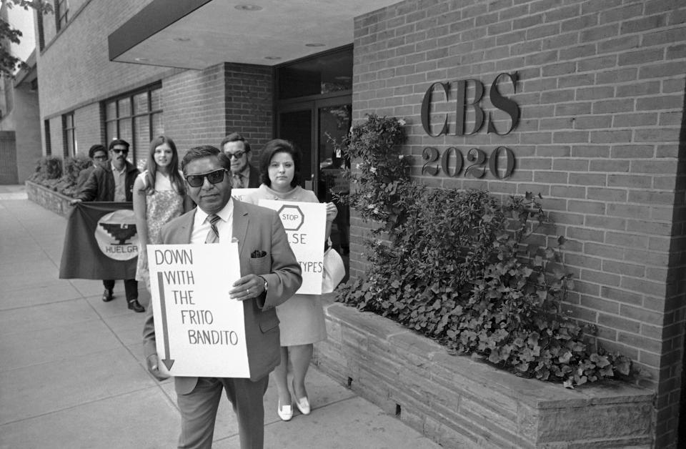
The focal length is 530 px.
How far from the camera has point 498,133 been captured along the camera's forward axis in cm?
368

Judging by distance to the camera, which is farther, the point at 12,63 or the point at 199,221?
the point at 12,63

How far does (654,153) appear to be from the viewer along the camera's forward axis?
2.84m

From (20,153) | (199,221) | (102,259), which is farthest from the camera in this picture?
(20,153)

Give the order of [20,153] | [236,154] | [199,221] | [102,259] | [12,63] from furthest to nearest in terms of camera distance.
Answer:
[20,153] > [12,63] > [102,259] > [236,154] > [199,221]

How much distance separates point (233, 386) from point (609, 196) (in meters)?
2.33

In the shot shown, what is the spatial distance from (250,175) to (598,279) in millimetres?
2827

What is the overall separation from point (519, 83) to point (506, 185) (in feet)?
2.27

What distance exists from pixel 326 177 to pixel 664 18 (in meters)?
4.57

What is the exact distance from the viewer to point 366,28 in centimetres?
489

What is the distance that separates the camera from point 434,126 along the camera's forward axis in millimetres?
4230

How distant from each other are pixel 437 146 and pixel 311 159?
123 inches

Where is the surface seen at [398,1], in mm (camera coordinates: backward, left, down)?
(-4484, -473, -1906)

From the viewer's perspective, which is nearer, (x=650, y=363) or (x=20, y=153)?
(x=650, y=363)

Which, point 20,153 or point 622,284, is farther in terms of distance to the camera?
point 20,153

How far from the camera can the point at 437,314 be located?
12.4 feet

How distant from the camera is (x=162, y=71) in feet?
31.0

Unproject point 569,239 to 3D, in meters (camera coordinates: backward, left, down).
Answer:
(-3.28, -1.41, 0.10)

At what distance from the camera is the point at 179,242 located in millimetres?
2389

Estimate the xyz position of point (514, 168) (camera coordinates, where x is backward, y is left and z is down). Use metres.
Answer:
(-3.61, -1.17, -0.39)

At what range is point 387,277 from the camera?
4.44 m

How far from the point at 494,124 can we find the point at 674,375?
191 cm

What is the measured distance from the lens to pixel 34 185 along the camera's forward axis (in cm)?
1772
